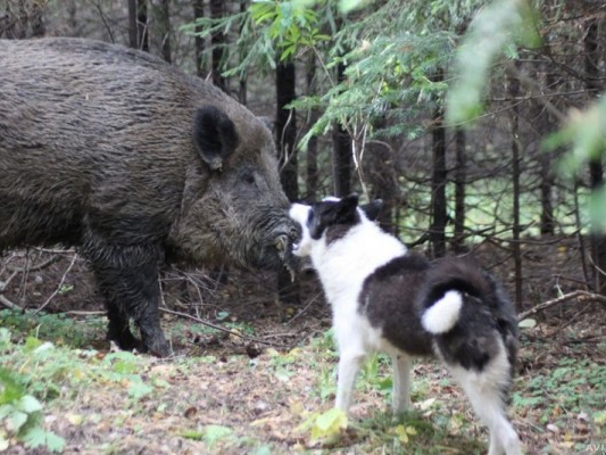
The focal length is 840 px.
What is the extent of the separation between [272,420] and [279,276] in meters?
8.30

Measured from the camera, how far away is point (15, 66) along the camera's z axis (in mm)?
8537

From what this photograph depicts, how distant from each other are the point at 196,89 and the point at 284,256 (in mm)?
2113

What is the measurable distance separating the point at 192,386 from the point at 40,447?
1893 millimetres

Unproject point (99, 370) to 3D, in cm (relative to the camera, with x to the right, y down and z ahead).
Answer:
(-148, 104, 611)

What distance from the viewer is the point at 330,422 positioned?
15.8ft

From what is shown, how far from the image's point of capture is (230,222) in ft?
29.4

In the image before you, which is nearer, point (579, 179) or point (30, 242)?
point (30, 242)

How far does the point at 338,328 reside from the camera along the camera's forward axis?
17.8ft

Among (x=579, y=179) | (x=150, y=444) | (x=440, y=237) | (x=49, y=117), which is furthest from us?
(x=440, y=237)

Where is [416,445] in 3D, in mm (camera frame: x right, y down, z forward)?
(684, 1310, 5078)

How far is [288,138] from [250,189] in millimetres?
5041

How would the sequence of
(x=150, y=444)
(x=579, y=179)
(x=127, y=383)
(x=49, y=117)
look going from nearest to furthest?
(x=150, y=444)
(x=127, y=383)
(x=49, y=117)
(x=579, y=179)

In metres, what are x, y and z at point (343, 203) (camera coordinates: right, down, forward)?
(0.28, -0.16, 5.69)

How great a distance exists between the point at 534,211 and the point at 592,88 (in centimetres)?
906

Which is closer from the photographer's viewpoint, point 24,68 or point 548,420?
point 548,420

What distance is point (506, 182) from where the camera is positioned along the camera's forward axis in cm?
1427

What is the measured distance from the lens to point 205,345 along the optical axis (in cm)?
925

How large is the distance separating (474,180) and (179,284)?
4903mm

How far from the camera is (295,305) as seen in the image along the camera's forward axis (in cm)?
1336

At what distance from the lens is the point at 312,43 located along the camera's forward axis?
8712 mm

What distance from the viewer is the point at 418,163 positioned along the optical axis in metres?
14.5

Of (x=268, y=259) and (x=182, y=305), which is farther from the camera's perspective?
(x=182, y=305)
